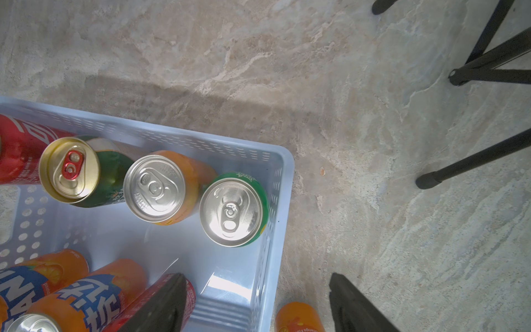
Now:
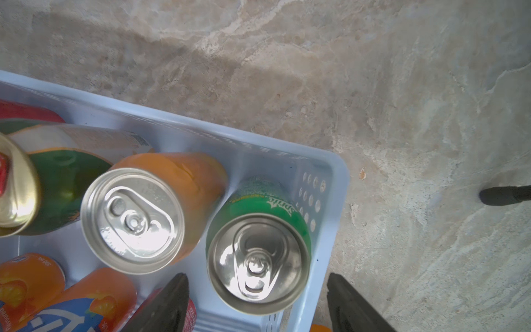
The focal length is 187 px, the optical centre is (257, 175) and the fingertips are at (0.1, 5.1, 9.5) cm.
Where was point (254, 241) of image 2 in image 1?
[229, 196]
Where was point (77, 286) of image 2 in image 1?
[100, 269]
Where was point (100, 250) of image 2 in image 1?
[132, 207]
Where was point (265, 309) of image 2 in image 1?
[237, 245]
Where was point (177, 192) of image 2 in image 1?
[181, 168]
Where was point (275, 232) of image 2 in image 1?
[241, 190]
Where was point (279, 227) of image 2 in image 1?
[244, 187]
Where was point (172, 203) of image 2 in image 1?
[178, 175]
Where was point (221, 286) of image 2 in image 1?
[209, 230]
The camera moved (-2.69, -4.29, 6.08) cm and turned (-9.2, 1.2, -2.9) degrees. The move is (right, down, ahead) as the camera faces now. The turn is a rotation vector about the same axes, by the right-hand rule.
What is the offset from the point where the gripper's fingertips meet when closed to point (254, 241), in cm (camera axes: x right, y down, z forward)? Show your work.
In image 1: (229, 196)
Lens distortion: small
Without the rotation = (229, 196) rotated by (9.2, -1.2, 2.9) degrees = (225, 164)
Shift in y = 164 - 241 = -77 px
Pixels from centre = 164 - 175 = -11 px
Depth = (focal length · move down - pixels from centre · move ahead) / shift = (187 · (-4.29) - (-11) · 6.08) / (-77) = (-802.23 - (-66.88)) / (-77) = -735.35 / (-77) = 9.6 cm
Right of the camera ≈ -0.1 cm
Down from the camera ≈ 3.1 cm
From the fingertips = (right, down, depth) - fingertips = (-0.1, 3.1, 9.6) - (0.1, 5.1, 9.5) = (-0.2, -2.0, 0.1) cm
Is that point where the fingertips would close? maybe
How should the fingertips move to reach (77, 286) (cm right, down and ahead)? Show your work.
In image 1: (100, 269)
Lens distortion: small
Without the rotation = (100, 269) rotated by (9.2, -1.2, 2.9) degrees = (99, 228)
Shift in y = 228 - 286 = -58 px
Pixels from centre = 228 - 175 = 53 px
Depth = (focal length · move down - pixels from centre · move ahead) / shift = (187 · (-4.29) - 53 · 6.08) / (-58) = (-802.23 - 322.24) / (-58) = -1124.47 / (-58) = 19.4 cm
Right of the camera ≈ -18.8 cm
Down from the camera ≈ 10.8 cm
From the fingertips = (right, down, depth) - fingertips = (-18.8, 10.8, 19.4) - (0.1, 5.1, 9.5) = (-18.9, 5.7, 9.9) cm
Is that point where the fingertips would close? no
